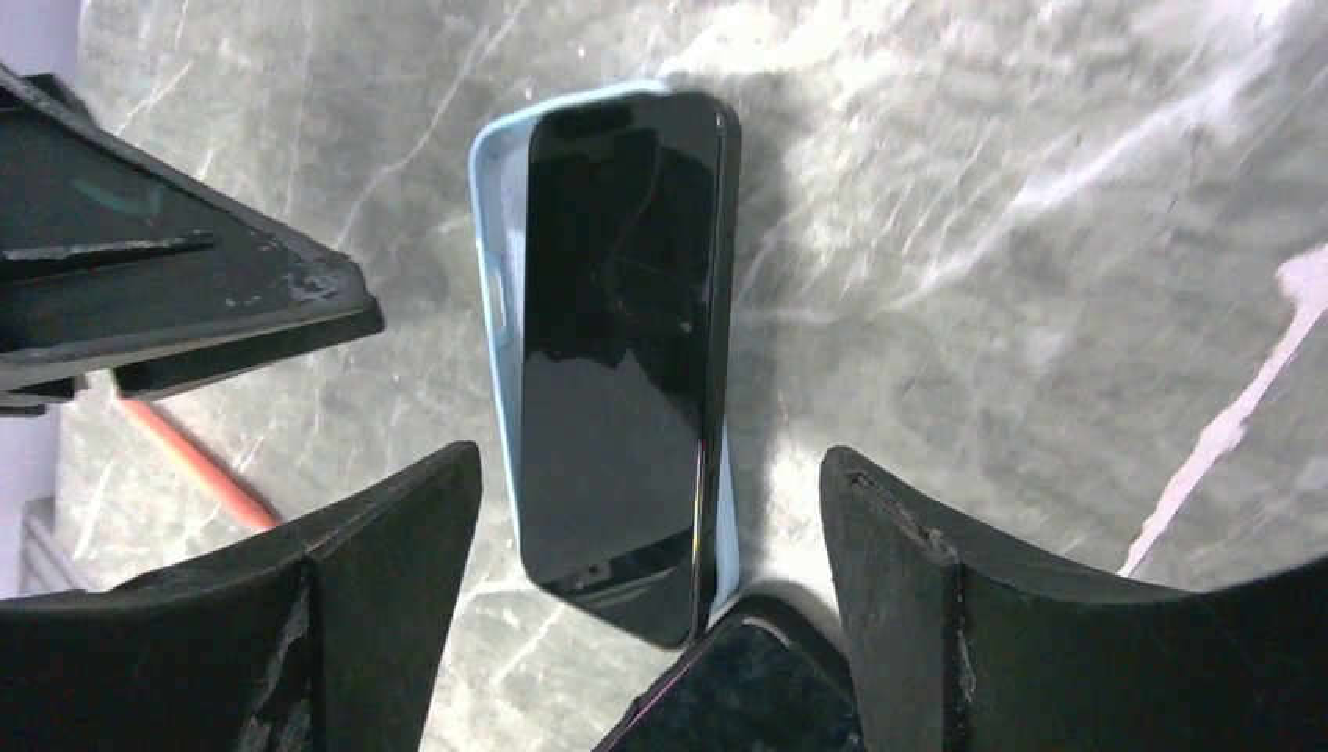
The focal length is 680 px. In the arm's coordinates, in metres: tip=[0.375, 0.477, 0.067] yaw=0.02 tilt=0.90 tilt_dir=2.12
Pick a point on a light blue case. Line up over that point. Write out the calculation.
Light blue case: pixel (500, 149)
Going straight down, the gripper lands at: (750, 420)
Gap right in the picture ≈ -0.088 m
Gap up in the picture ≈ 0.082 m
Picture right, in the arm's axes = (cos(yaw), sin(yaw)) = (cos(0.02), sin(0.02)) = (1.000, 0.020)
Picture up, in the arm's axes = (-sin(yaw), cos(yaw)) = (-0.020, 1.000)
Move = gap right * picture right + gap up * picture up = -0.088 * (1.000, 0.020) + 0.082 * (-0.020, 1.000) = (-0.090, 0.080) m
Target = tip + move = (0.375, 0.477) + (-0.090, 0.080) = (0.285, 0.557) m
Distance to move = sqrt((-0.090)^2 + 0.080^2) = 0.120 m
Lined up before moving (within 0.02 m)? 0.120 >= 0.02, so no
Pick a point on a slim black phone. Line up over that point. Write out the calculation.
Slim black phone: pixel (633, 157)
Going straight down, the gripper lands at: (750, 420)
Gap right in the picture ≈ -0.027 m
Gap up in the picture ≈ 0.072 m
Picture right, in the arm's axes = (cos(yaw), sin(yaw)) = (cos(0.02), sin(0.02)) = (1.000, 0.020)
Picture up, in the arm's axes = (-sin(yaw), cos(yaw)) = (-0.020, 1.000)
Move = gap right * picture right + gap up * picture up = -0.027 * (1.000, 0.020) + 0.072 * (-0.020, 1.000) = (-0.028, 0.071) m
Target = tip + move = (0.375, 0.477) + (-0.028, 0.071) = (0.347, 0.548) m
Distance to move = sqrt((-0.028)^2 + 0.071^2) = 0.076 m
Lined up before moving (within 0.02 m)? 0.076 >= 0.02, so no
